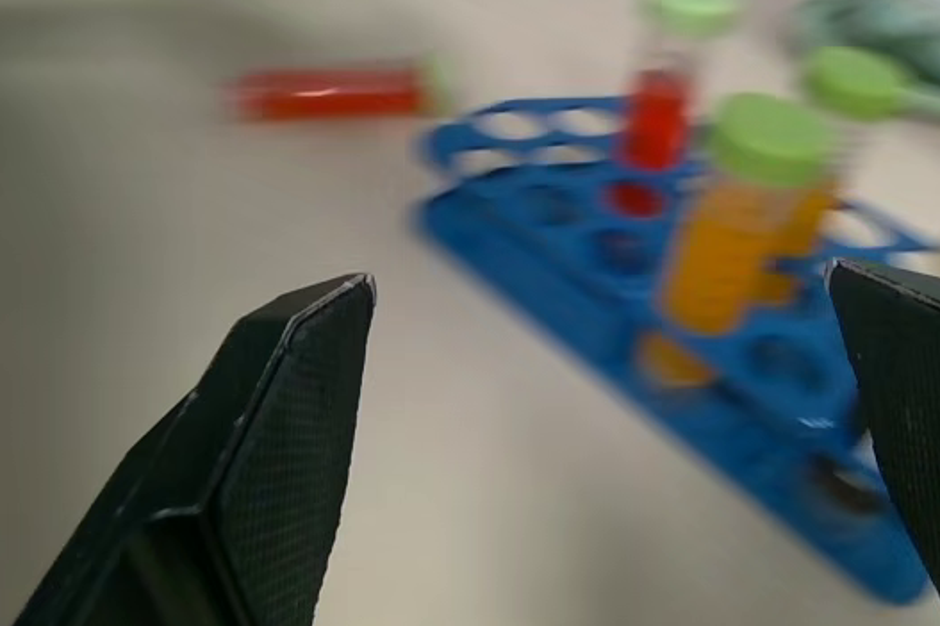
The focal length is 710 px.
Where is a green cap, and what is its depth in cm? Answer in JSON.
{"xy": [767, 140], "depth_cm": 18.5}
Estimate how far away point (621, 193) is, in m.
0.294
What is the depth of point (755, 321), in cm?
23.5
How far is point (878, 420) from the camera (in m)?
0.087
